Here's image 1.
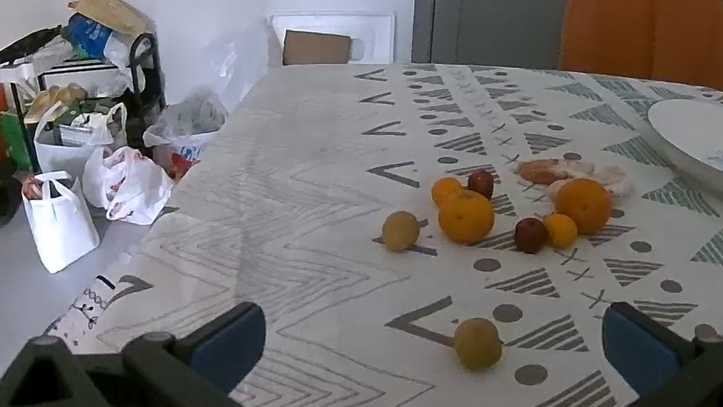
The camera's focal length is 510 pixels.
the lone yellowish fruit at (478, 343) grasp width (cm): 2.6
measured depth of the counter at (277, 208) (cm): 38.4
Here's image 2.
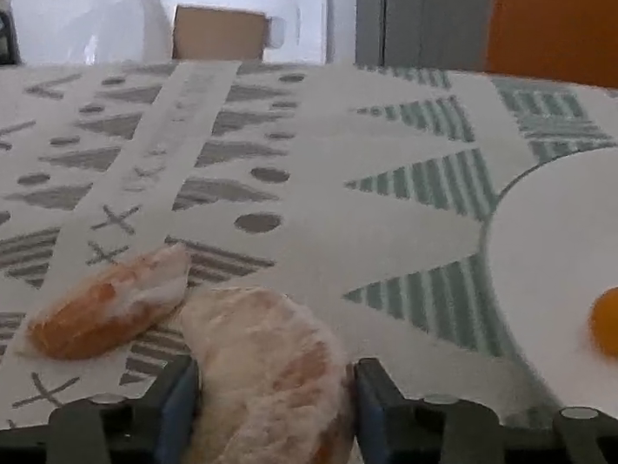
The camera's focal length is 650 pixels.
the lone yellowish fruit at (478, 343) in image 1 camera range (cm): 26.5
